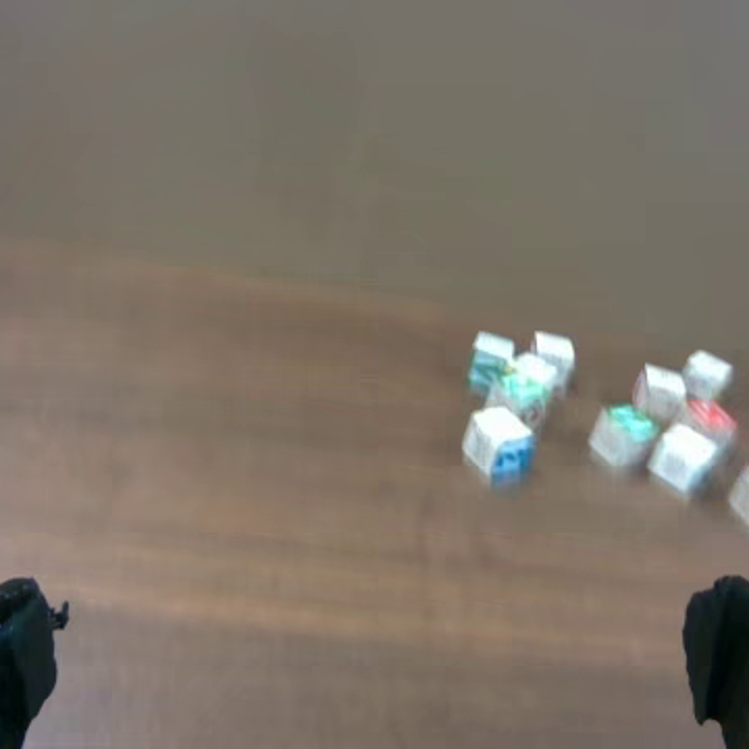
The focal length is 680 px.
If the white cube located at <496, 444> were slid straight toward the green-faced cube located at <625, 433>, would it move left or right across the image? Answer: Right
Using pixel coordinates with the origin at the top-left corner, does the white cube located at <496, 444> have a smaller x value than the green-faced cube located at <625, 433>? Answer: Yes
